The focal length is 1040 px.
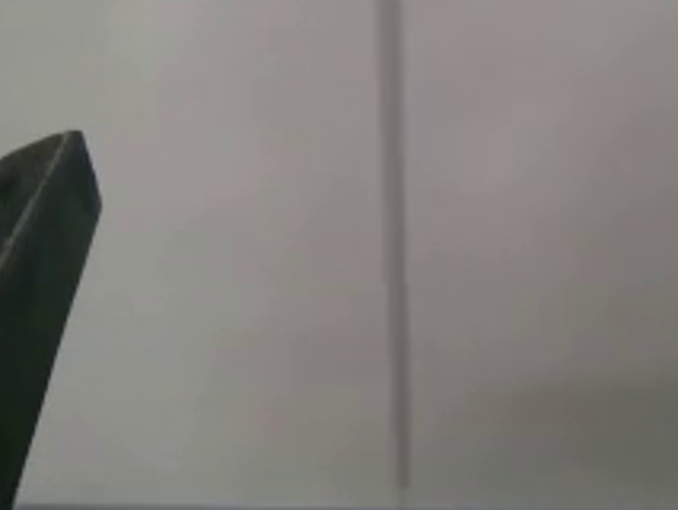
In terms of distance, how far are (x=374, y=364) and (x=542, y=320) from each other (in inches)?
3.97

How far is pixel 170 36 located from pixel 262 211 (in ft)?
0.351

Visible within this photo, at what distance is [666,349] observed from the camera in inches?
22.43

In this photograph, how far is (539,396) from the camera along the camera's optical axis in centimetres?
61.0

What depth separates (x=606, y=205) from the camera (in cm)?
48.5

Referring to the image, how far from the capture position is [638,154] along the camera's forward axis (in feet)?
1.506

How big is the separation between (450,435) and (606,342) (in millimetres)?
127

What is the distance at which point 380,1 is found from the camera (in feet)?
1.328

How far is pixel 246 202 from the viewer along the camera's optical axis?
0.493 m

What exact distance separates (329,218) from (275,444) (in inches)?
8.33

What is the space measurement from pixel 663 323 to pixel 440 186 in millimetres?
164

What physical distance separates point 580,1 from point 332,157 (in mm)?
134

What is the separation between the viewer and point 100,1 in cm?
41.2

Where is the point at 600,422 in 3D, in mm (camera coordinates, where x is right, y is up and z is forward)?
(161, -103, 628)

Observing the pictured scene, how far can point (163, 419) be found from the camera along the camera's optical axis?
2.092ft

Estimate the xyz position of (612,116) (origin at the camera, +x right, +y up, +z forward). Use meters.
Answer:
(0.120, 0.061, 0.444)

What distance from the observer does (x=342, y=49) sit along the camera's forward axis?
42.3 centimetres

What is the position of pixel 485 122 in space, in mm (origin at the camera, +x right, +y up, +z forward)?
(64, 59, 449)
